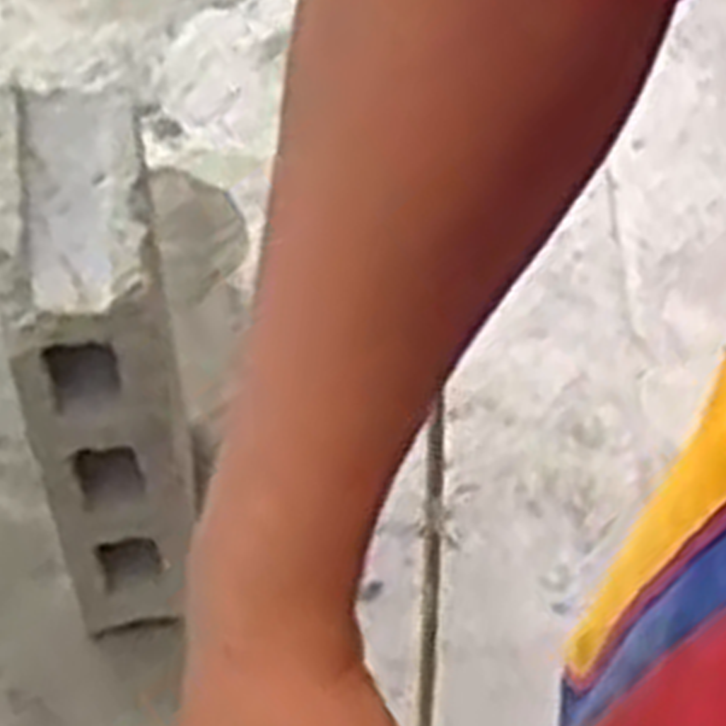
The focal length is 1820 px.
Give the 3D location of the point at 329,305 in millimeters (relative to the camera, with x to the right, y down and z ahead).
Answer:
(-8, -14, 460)

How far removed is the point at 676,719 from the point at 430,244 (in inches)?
11.05

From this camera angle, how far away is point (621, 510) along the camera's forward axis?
1559 millimetres

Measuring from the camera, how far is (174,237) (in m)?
1.703

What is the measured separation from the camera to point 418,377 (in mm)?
477

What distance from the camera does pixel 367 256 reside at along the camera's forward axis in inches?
18.10

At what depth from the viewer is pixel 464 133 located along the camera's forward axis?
0.459 meters

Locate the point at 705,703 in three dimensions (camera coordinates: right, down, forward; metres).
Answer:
(0.125, 0.124, 0.652)

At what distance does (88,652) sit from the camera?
58.47 inches

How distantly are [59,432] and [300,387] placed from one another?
802 millimetres

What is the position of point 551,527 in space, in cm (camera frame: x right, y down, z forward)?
(16.1, 14.0, 154.4)

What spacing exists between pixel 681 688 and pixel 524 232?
0.247m

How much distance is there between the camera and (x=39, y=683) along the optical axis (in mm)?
1471

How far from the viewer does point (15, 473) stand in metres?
1.525

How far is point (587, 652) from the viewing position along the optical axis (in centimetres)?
72.8
